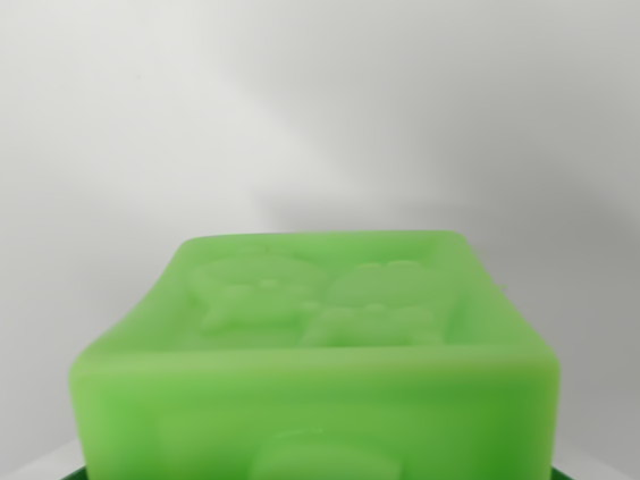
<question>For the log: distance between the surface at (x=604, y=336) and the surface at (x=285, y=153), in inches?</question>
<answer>Approximately 4.1 inches</answer>
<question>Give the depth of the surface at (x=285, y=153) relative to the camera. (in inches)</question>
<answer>Approximately 6.0 inches</answer>
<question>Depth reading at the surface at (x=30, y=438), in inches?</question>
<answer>Approximately 6.9 inches</answer>
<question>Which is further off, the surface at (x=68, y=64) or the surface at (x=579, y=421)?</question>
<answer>The surface at (x=579, y=421)</answer>
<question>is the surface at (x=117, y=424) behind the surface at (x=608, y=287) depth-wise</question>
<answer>No</answer>
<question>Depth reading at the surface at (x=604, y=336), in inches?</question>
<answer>Approximately 6.4 inches</answer>
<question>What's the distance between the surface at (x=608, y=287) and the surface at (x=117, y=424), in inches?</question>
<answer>Approximately 5.4 inches</answer>
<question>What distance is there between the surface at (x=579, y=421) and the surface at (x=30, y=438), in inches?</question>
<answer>Approximately 6.5 inches</answer>
